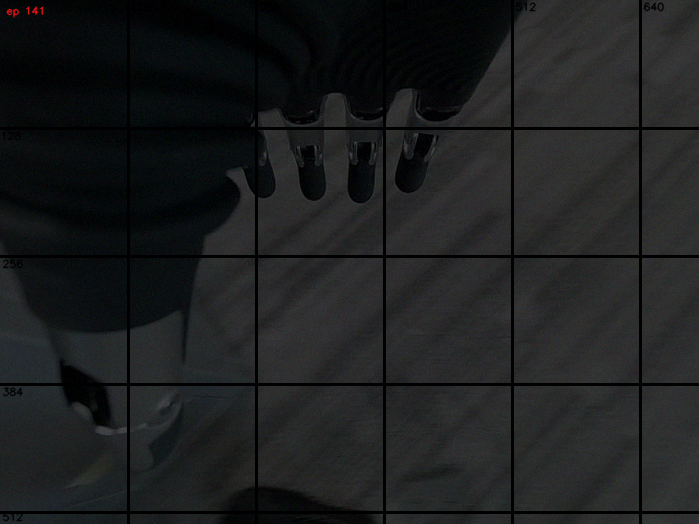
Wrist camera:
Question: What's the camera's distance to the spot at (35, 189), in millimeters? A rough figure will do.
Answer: 48mm

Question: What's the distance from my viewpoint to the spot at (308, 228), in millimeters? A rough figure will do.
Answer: 663mm

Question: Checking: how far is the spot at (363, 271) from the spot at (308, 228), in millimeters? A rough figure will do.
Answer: 138mm

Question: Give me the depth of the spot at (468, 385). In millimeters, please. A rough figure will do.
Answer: 529mm

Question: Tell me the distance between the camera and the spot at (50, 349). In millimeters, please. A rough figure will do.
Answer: 213mm

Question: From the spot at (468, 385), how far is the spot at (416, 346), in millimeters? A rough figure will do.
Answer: 94mm

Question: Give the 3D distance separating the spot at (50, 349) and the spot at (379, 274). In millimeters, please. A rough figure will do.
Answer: 479mm

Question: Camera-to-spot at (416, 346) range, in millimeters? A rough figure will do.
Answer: 560mm

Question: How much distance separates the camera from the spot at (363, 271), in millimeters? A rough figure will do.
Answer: 619mm

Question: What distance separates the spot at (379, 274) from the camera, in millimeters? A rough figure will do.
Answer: 614mm

